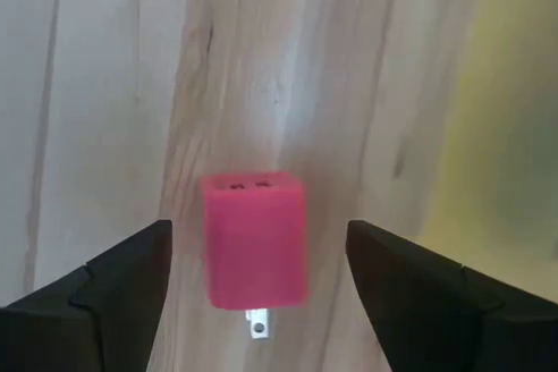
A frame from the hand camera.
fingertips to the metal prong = 2.5 inches.
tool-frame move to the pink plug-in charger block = 0.1 inches to the left, then 0.2 inches down, then 0.1 inches forward.
